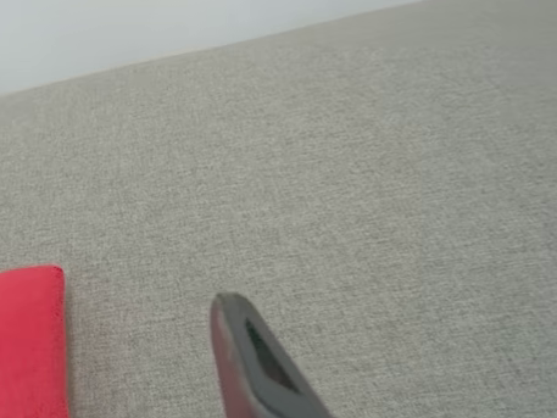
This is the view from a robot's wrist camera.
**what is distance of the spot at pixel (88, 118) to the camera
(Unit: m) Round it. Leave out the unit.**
0.35

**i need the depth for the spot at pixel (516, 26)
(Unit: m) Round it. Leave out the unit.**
0.41

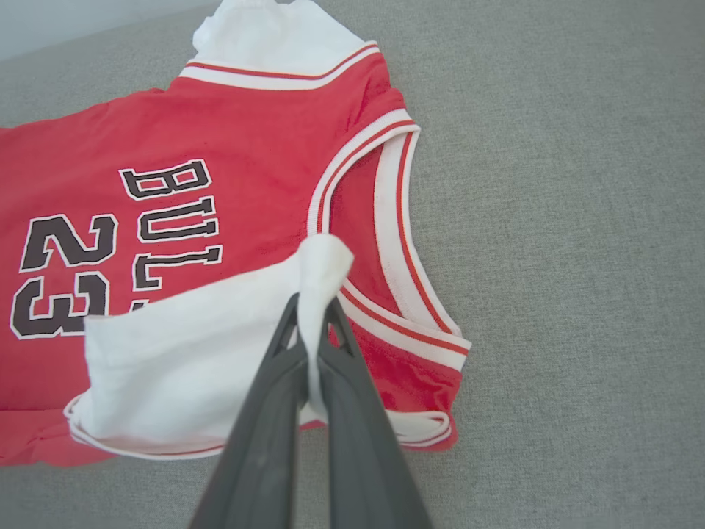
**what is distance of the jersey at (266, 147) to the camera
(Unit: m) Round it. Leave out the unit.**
0.25

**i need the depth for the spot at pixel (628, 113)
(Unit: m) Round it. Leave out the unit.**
0.25

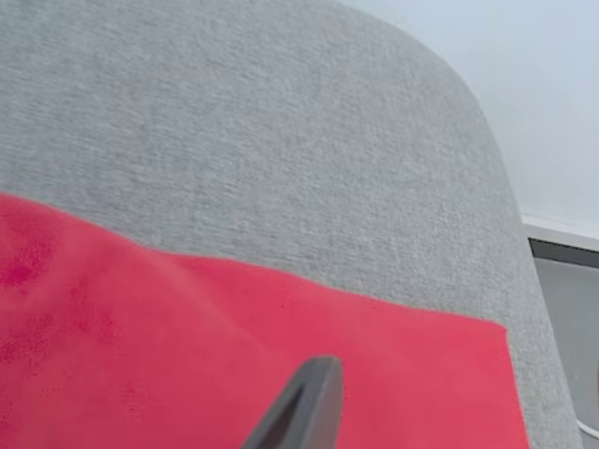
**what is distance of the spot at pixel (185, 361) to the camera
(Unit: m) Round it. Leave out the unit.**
0.17

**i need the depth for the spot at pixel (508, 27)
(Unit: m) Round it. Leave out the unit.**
0.50

